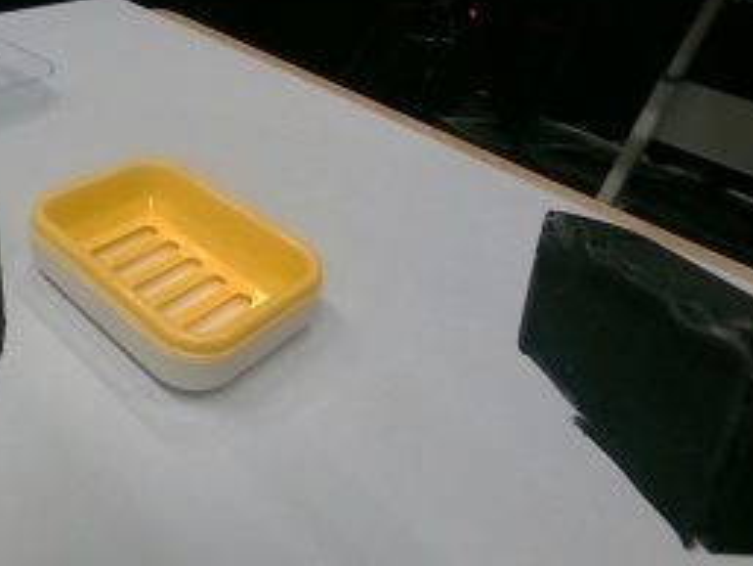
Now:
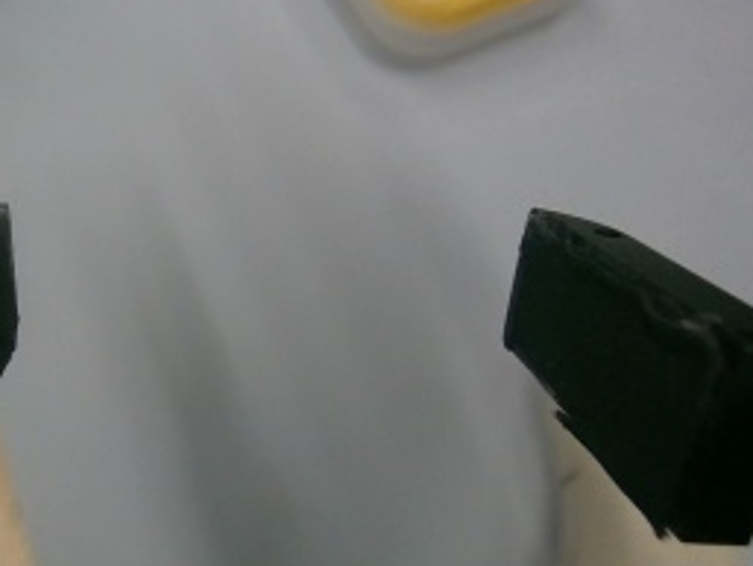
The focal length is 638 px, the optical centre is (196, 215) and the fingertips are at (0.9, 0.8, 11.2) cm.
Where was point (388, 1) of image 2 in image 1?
[170, 341]
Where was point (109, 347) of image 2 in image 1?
out of view
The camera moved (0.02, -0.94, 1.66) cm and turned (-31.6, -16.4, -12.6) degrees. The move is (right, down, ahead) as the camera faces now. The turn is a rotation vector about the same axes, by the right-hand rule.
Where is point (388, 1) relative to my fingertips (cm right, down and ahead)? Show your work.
In image 1: (170, 341)
Lens distortion: small
Corrected for the turn = (170, 341) rotated by (31.6, 16.4, 12.6) degrees = (375, -11)
Disparity in x = 375 - 388 = -13 px
Pixels from centre = 375 - 196 = 179 px
Depth = (focal length · move right - pixels from centre · move ahead) / disparity = (638 · 0.02 - 179 · 1.66) / (-13) = (12.76 - 297.14) / (-13) = -284.38 / (-13) = 21.9 cm
Right of the camera = (x - centre x) · depth / focal length = (388 - 196) · 21.9 / 638 = 6.6 cm
Down from the camera = (y - centre y) · depth / focal length = (1 - 215) · 21.9 / 638 = -7.3 cm
From the fingertips = (right, down, depth) - fingertips = (6.6, -7.3, 21.9) - (0.9, 0.8, 11.2) = (5.7, -8.1, 10.7) cm
Between the fingers? no
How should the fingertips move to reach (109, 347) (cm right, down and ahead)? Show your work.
In image 1: out of view, so can't triangulate
Estimated depth ≈ 20.1 cm
Right of the camera = (x - centre x) · depth / focal length = (109 - 196) · 20.1 / 638 = -2.7 cm
Down from the camera = (y - centre y) · depth / focal length = (347 - 215) · 20.1 / 638 = 4.2 cm
From the fingertips = (right, down, depth) - fingertips = (-2.7, 4.2, 20.1) - (0.9, 0.8, 11.2) = (-3.6, 3.4, 8.9) cm
Between the fingers? no
